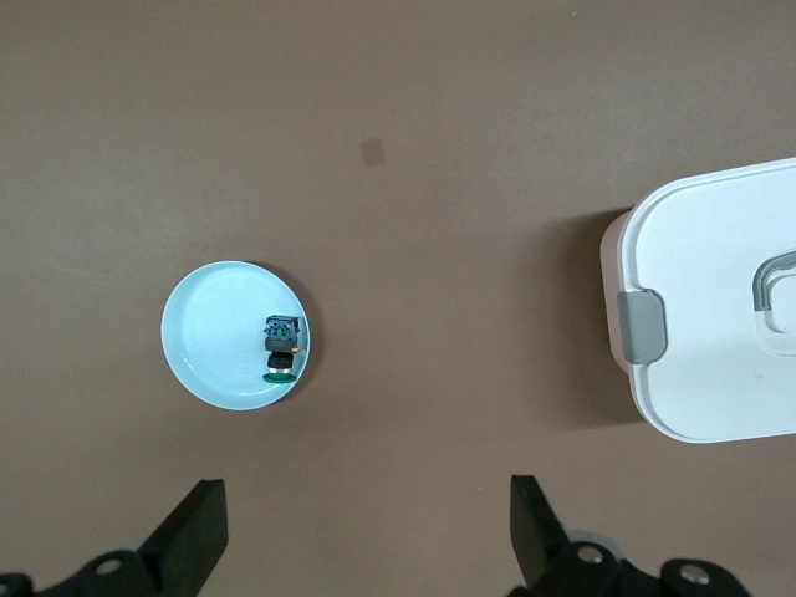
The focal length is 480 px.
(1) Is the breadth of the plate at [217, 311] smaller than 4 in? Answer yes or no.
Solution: No
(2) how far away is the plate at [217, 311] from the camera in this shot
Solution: 23.5 in
